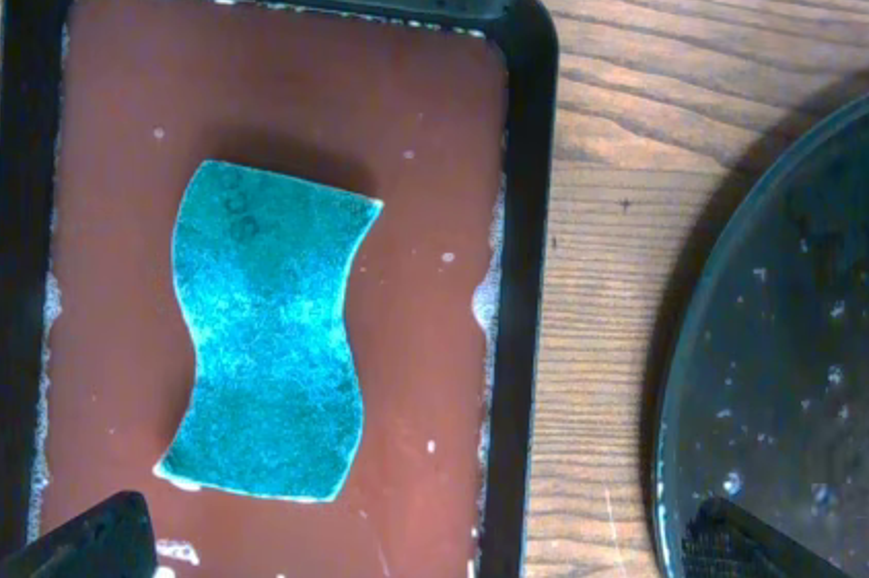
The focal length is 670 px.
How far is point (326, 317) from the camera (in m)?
0.24
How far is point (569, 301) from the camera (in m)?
0.29
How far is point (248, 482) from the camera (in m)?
0.24
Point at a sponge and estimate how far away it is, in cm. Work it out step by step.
Location: (264, 336)
Edge pixels: (253, 496), (281, 174)
Size in the image = √((281 - 253)² + (496 - 174)²) = 323 px
Physical size ≈ 11.6 cm
Depth = focal length · physical size / size in the image = 670 · 11.6 / 323 = 24.1 cm
